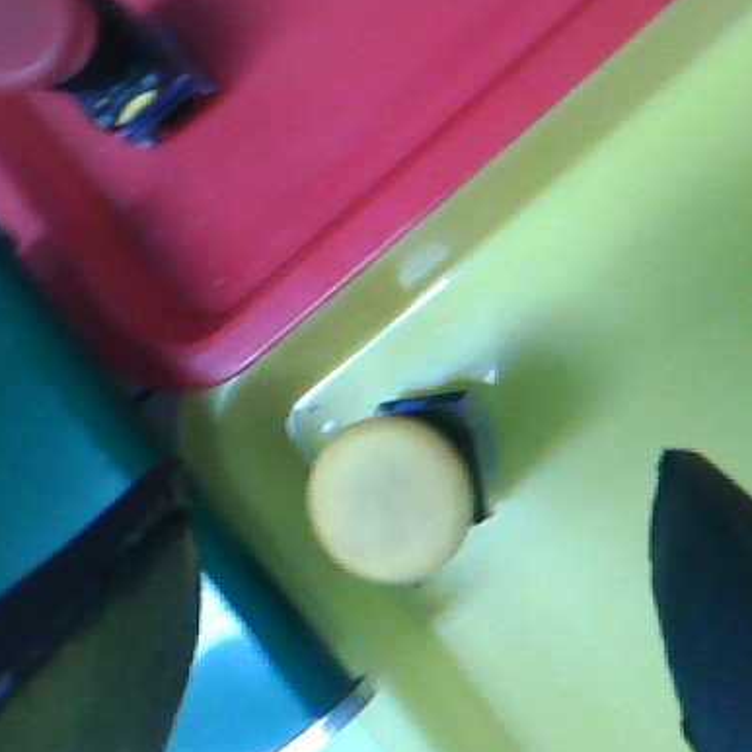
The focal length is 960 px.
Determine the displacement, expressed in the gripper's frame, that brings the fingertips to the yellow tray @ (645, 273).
Right by 6.2 cm, down by 2.9 cm and forward by 16.6 cm.

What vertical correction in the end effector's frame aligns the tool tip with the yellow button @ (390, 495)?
Down by 5.3 cm.

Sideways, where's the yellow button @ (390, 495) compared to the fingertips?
Left by 1.1 cm.

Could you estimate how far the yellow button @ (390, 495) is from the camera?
21.7 cm.

